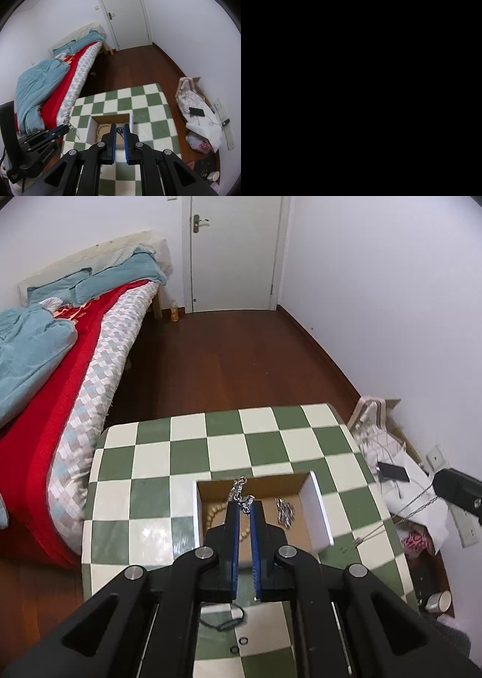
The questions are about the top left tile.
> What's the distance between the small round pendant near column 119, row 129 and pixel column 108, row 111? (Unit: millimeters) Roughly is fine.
343 mm.
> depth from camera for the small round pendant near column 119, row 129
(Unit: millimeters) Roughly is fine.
126 mm.
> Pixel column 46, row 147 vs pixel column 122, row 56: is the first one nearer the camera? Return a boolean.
True
